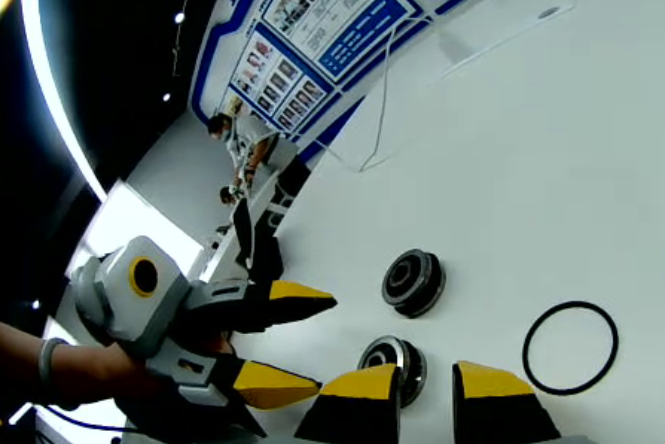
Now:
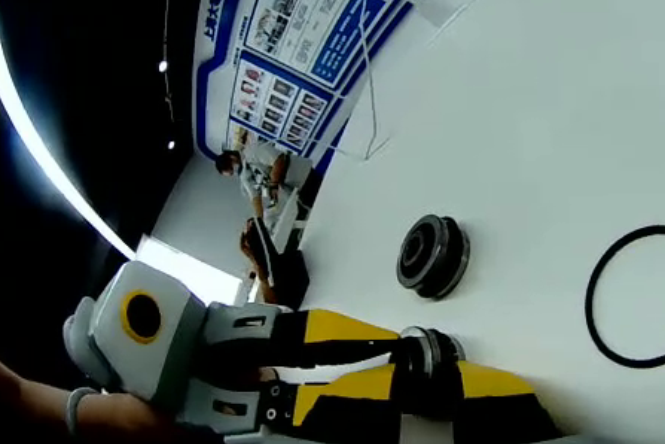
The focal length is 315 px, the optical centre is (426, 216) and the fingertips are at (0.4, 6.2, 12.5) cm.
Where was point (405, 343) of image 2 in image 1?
[381, 348]
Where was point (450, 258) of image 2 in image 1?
[429, 288]
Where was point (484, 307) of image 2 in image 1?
[446, 330]
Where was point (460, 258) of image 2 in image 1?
[436, 289]
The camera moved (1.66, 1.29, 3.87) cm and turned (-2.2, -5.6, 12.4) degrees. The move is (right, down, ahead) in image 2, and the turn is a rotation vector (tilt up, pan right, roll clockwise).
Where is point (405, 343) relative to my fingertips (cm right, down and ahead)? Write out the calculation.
In image 1: (381, 348)
Lens distortion: small
Without the rotation = (381, 348) rotated by (2.2, 5.6, -12.4) degrees = (440, 337)
Shift in x = 440 - 405 = 35 px
Pixels from centre = 440 - 426 = 14 px
Depth = (focal length * move right - pixels from centre * move ahead) / shift = (315 * 1.66 - 14 * 3.87) / 35 = (522.9 - 54.18) / 35 = 468.72 / 35 = 13.4 cm
Right of the camera ≈ -1.0 cm
Down from the camera ≈ 5.7 cm
Offset = (right, down, depth) - fingertips = (-1.0, 5.7, 13.4) - (0.4, 6.2, 12.5) = (-1.4, -0.5, 0.9) cm
Would the fingertips close on that exact spot? maybe
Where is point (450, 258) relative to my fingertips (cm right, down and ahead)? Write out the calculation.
In image 1: (429, 288)
Lens distortion: too large to triangulate
Depth by eye ≈ 15.1 cm
Right of the camera = (x - centre x) * depth / focal length = (450 - 426) * 15.1 / 315 = 1.2 cm
Down from the camera = (y - centre y) * depth / focal length = (258 - 216) * 15.1 / 315 = 2.0 cm
Offset = (right, down, depth) - fingertips = (1.2, 2.0, 15.1) - (0.4, 6.2, 12.5) = (0.8, -4.2, 2.6) cm
Would the fingertips close on that exact spot? no
